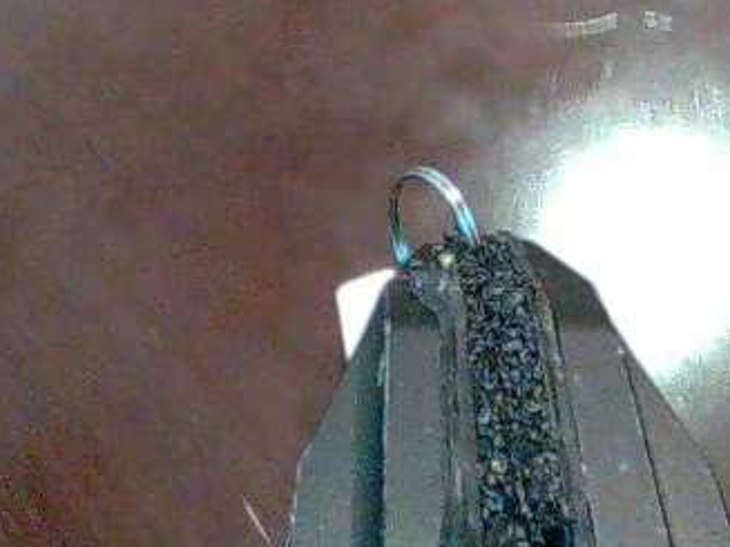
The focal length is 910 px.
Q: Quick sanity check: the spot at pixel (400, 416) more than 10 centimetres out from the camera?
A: no
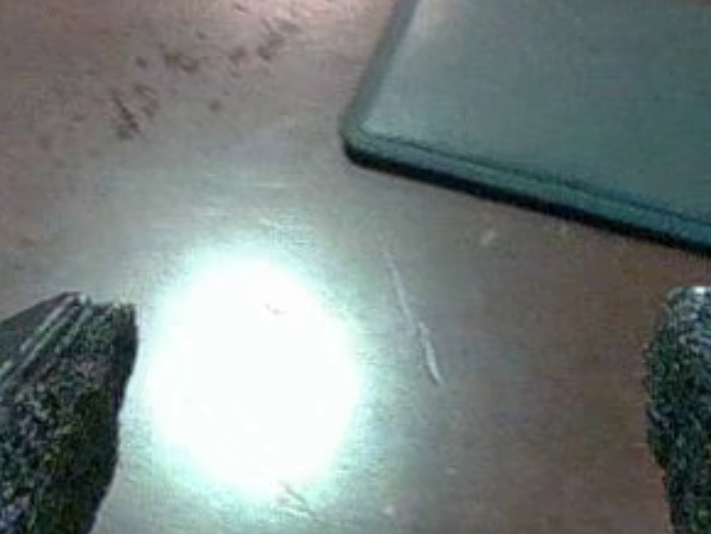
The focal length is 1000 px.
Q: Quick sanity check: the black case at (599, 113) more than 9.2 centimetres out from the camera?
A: yes
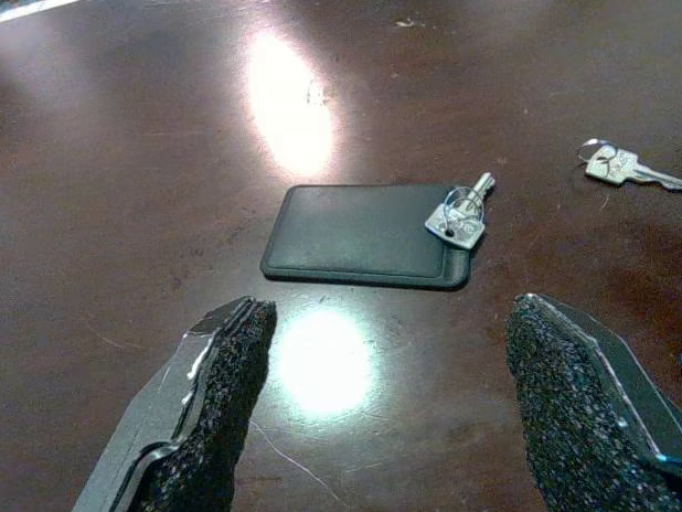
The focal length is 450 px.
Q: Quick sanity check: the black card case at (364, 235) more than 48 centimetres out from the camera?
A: no
